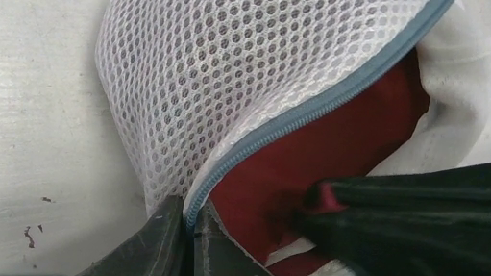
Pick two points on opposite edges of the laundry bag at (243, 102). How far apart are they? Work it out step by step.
Actual span ≈ 15.8 cm
Edge pixels: (110, 102), (486, 102)
Span in the image = 486 - 110 = 376 px
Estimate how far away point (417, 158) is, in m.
0.18
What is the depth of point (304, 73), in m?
0.12
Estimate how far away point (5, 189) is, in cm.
16.0
